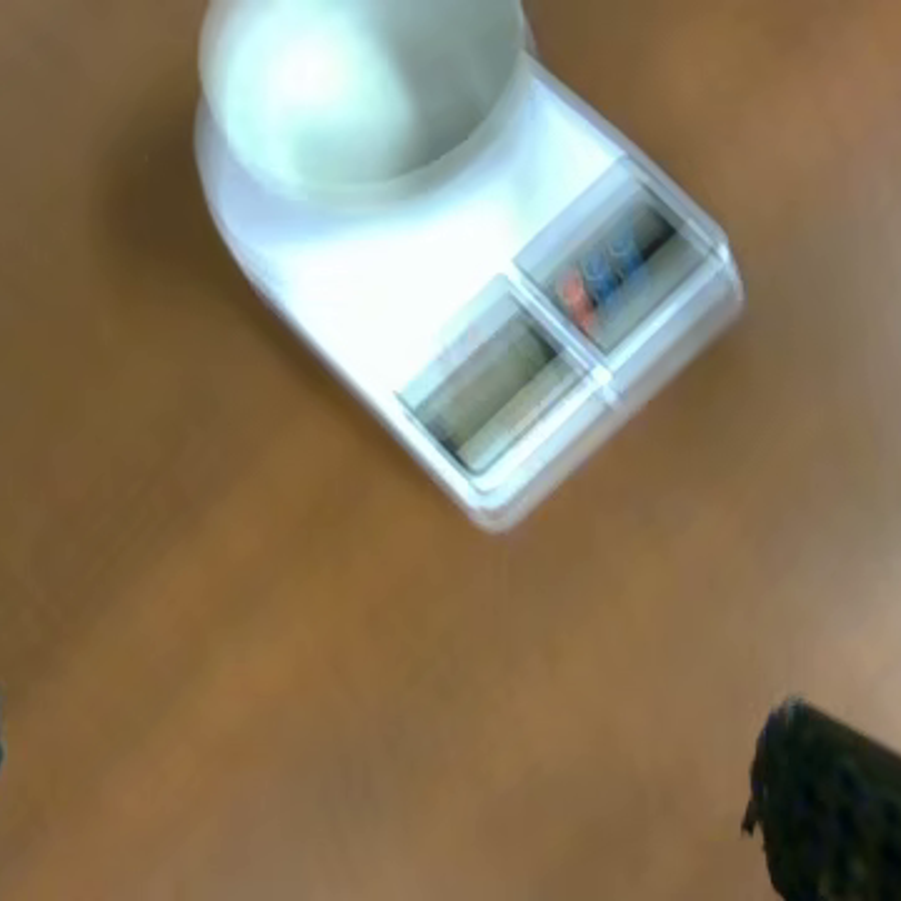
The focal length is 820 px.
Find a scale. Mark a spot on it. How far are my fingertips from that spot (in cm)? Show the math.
Where the fingertips would meet: at (381, 739), depth ≈ 9.5 cm
Scale: at (514, 296), depth ≈ 34.0 cm
Ahead = object depth - fingertip depth = 34.0 - 9.5 = 24.5 cm
Right of the fingertips ≈ 5.3 cm
Down from the fingertips ≈ -9.9 cm
Total distance = √(ahead² + right² + down²) = √(24.5² + 5.3² + (-9.9)²) = 27.0 cm
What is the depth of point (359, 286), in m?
0.34
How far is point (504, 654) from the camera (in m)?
0.33
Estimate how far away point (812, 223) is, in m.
0.35
